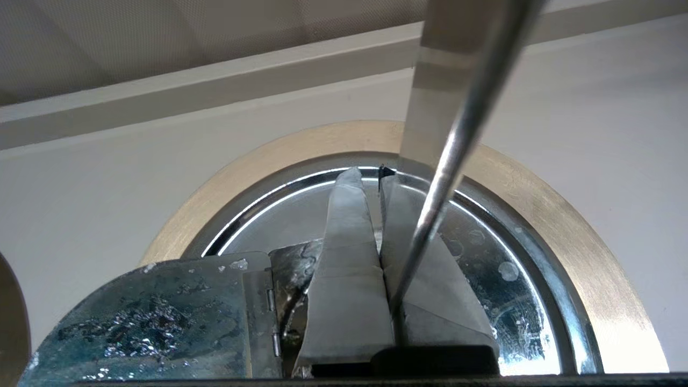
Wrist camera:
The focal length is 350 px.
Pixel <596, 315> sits 7 inches from the camera.
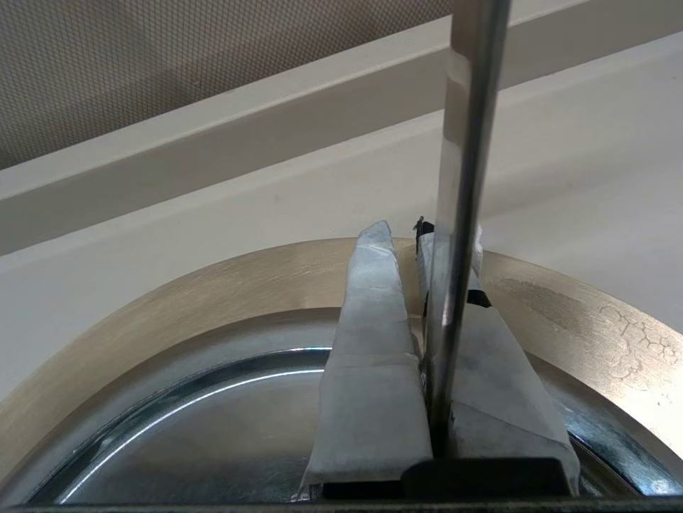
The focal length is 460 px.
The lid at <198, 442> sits 6 inches from the camera.
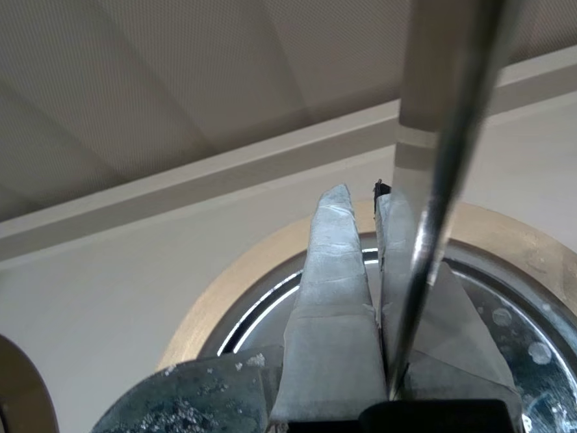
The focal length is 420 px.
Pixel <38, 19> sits 9 inches from the camera.
